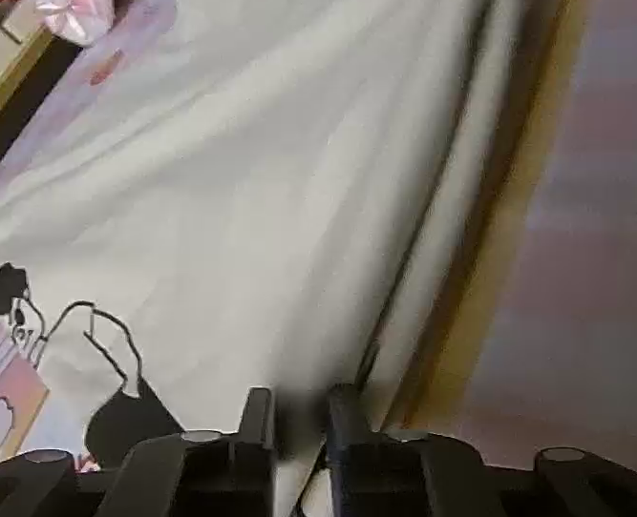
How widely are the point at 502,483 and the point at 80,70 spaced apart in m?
0.584

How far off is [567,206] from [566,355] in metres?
0.045

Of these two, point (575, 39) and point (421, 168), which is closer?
point (421, 168)

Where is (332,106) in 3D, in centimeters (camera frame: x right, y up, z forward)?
(0.5, 4.7, 21.9)

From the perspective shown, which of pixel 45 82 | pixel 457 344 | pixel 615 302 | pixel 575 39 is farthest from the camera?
pixel 45 82

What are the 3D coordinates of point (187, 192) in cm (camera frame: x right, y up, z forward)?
(-4.6, 2.3, 25.0)

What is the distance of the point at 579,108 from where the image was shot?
20.3 centimetres

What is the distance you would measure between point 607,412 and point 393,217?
6.7 cm

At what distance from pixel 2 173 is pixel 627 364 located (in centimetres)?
54.3

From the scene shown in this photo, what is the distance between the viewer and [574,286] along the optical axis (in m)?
0.172

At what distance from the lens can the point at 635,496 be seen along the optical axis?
3.20 inches

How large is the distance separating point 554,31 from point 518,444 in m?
0.145

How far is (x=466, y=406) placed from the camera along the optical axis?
0.568 feet

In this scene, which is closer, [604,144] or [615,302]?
[615,302]

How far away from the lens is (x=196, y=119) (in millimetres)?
269

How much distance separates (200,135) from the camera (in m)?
0.266

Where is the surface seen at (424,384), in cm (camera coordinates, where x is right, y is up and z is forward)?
(2.8, -3.4, 18.6)

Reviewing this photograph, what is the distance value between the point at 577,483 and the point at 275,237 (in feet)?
0.438

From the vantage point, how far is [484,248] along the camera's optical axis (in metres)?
0.198

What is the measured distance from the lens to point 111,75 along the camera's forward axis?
522 millimetres

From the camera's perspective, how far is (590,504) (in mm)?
79

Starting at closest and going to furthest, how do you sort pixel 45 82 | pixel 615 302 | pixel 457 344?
pixel 615 302 < pixel 457 344 < pixel 45 82
